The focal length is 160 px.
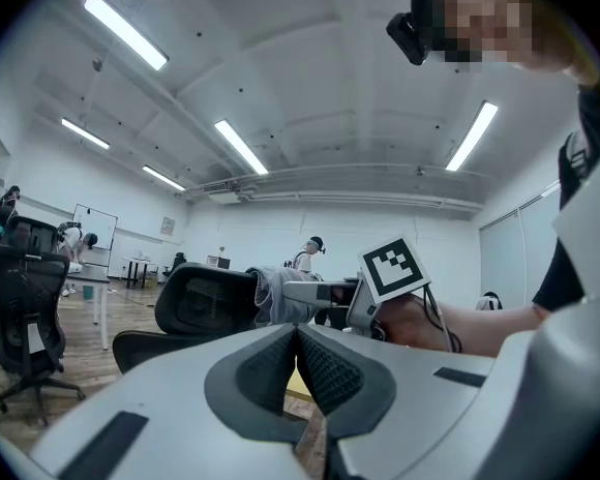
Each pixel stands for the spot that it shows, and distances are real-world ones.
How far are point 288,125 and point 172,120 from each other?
2.410 meters

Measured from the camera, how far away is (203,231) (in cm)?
482.6

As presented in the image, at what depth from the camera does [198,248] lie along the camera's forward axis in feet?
15.480

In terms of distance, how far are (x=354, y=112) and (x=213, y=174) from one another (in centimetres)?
393.5

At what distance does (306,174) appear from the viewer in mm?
3763

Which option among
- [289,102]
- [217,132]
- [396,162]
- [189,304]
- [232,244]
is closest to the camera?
[189,304]

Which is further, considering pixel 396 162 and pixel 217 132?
pixel 396 162

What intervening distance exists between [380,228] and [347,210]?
0.867 meters

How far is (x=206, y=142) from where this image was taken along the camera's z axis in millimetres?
2877

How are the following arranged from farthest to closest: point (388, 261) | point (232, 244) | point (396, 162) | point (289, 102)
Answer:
point (232, 244), point (396, 162), point (289, 102), point (388, 261)

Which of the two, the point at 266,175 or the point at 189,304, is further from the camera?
the point at 266,175

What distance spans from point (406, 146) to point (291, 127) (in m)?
2.465

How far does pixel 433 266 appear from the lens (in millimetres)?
2814

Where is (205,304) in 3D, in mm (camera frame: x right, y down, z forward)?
(-210, 144, 298)

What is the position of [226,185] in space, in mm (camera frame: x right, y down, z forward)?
(-1966, -1474, 3819)

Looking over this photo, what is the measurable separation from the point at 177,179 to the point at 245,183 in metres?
2.517

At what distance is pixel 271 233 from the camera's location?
404.8cm

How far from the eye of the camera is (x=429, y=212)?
10.111 ft

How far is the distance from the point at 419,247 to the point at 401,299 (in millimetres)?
3773

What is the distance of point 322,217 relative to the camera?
3772mm

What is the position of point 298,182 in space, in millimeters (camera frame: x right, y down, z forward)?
(-33, -1496, 3934)

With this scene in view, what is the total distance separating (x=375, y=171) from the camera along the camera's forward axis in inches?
130.19
